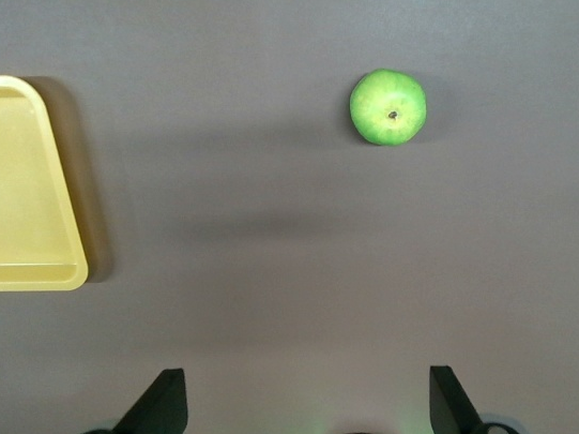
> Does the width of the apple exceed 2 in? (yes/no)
Yes
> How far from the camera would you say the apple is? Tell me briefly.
Relative to the camera, the apple sits at a depth of 15.6 in.
